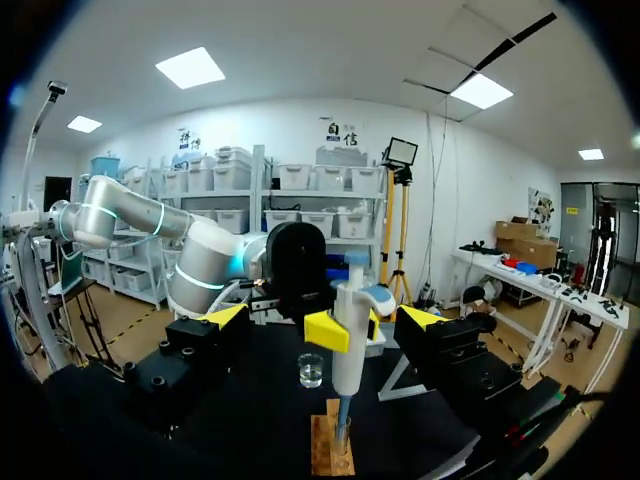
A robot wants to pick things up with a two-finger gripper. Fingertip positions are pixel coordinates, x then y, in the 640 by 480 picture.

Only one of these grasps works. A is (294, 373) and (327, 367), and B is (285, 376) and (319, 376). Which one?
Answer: A

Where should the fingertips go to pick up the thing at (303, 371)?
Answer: [[294, 368], [326, 368]]

